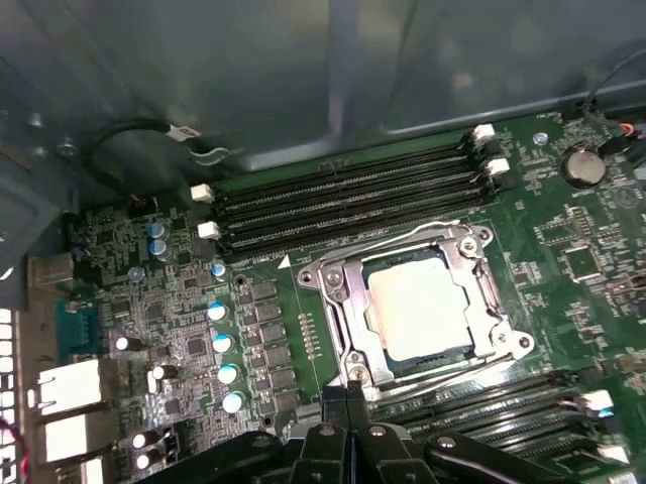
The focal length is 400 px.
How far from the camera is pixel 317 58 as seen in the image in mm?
153

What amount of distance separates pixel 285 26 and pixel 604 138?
7.70 inches

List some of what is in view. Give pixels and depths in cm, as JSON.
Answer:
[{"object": "cpu cover", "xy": [341, 301], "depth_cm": 19.2}]

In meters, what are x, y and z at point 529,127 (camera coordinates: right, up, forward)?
(0.119, 0.068, 0.227)

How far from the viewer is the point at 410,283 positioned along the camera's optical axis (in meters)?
0.191

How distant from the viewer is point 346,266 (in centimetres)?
19.5

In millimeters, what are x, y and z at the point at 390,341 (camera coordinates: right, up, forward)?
(32, -44, 184)

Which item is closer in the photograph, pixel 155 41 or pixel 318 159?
pixel 155 41

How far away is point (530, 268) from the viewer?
0.202 metres

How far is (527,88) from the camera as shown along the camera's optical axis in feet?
0.679

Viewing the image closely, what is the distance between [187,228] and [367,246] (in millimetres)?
93

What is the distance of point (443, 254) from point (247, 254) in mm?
97

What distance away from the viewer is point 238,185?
0.700 feet

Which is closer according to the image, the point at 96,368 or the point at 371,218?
the point at 96,368

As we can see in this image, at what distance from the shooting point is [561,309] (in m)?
0.197

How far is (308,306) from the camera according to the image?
0.640 feet

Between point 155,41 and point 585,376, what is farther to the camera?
point 585,376

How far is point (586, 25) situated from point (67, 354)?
26.9cm
